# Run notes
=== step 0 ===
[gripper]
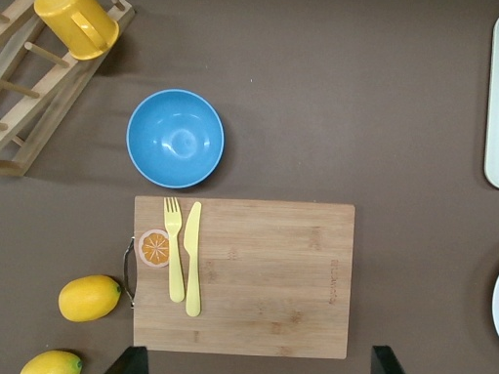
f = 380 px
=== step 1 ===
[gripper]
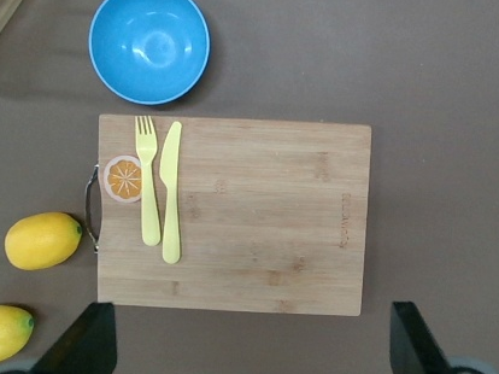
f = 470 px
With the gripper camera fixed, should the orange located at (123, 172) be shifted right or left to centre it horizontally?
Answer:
right
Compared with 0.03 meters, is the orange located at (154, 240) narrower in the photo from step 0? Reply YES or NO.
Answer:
NO
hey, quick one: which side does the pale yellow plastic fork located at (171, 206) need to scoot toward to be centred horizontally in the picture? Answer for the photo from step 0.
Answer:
right
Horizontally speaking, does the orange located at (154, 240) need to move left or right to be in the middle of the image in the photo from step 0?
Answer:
right
